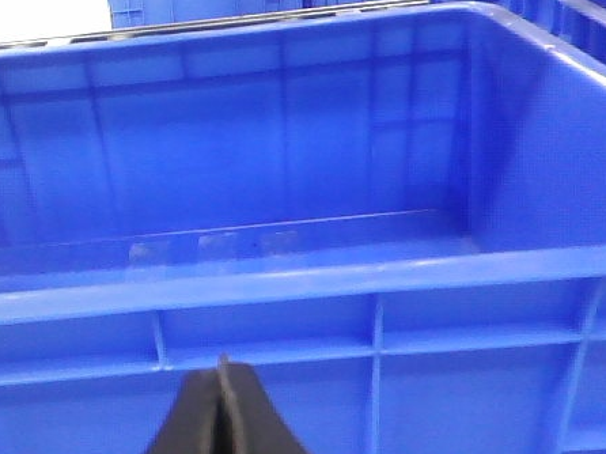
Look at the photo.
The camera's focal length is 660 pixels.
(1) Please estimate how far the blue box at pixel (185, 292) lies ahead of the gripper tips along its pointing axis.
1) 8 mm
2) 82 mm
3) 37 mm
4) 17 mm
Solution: 2)
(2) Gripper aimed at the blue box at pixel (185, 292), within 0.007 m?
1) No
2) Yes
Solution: 1)
